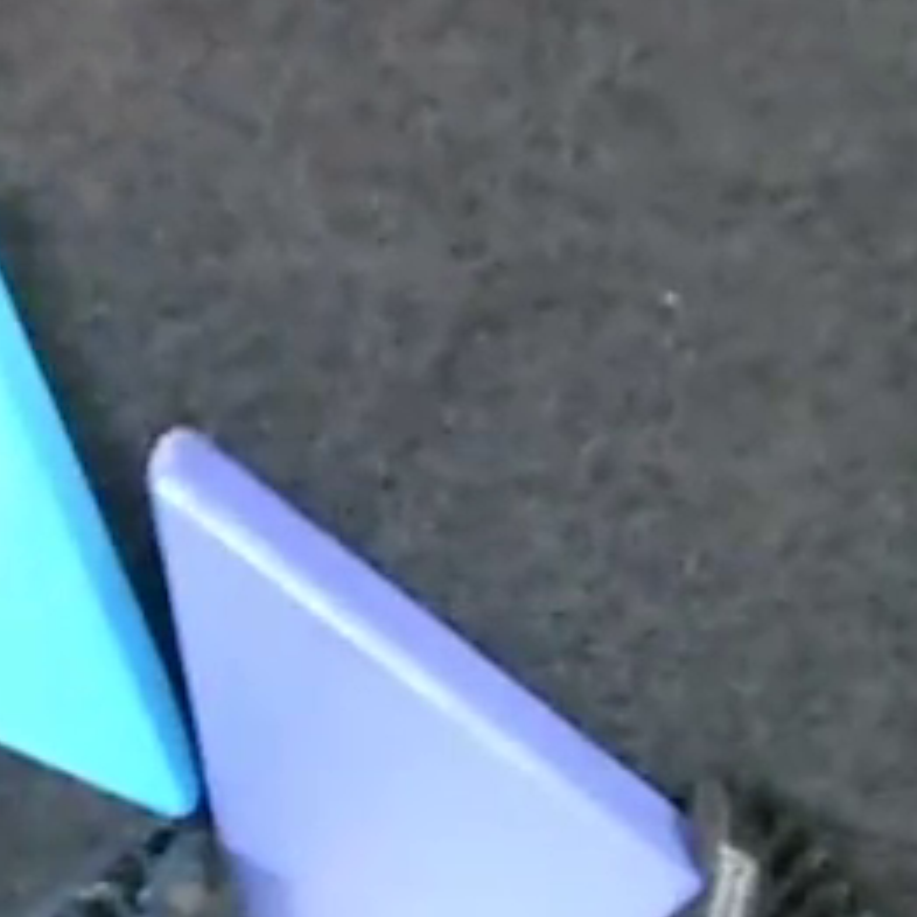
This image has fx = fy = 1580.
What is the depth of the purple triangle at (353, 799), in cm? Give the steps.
True span ≈ 2.9 cm
Endpoints: (217, 828), (598, 749)
Span in the image = √((598 - 217)² + (828 - 749)²) = 389 px
Depth = focal length · true span / span in the image = 1580 · 2.9 / 389 = 11.8 cm
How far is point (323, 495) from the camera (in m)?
0.110
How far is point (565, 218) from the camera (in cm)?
10.0
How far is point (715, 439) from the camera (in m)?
0.106
